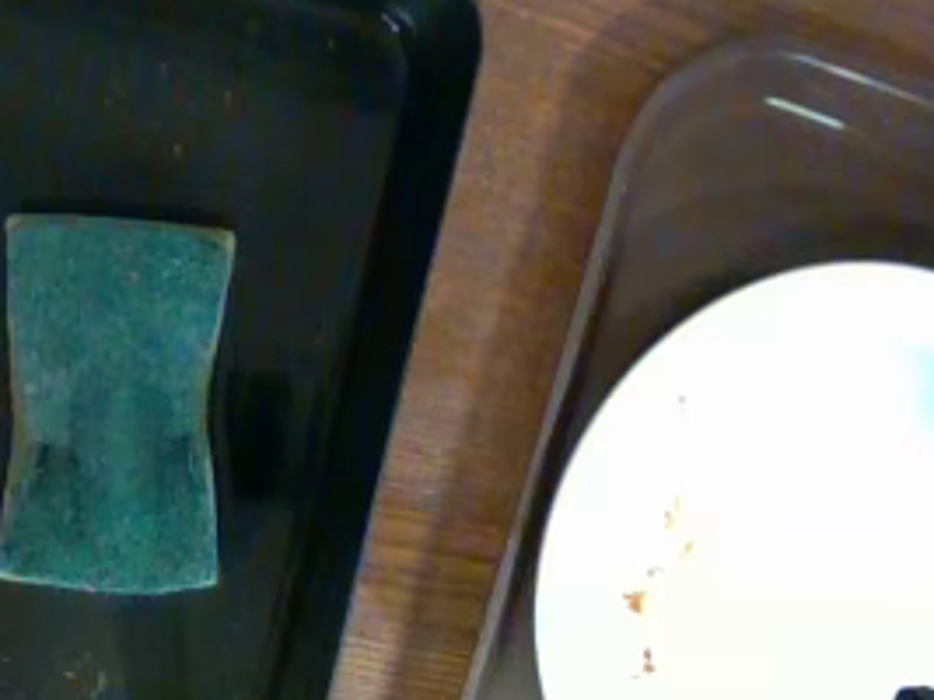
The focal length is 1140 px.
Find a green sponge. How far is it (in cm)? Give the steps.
Position in the image: (113, 281)
Edges: (100, 588), (120, 221)
Size in the image = sqrt((120 - 100)**2 + (588 - 221)**2) = 368 px
Real size ~ 9.0 cm
Distance = focal length * real size / size in the image = 1140 * 9.0 / 368 = 27.9 cm
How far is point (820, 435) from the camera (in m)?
0.333
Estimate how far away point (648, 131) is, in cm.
32.5
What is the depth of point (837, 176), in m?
0.335
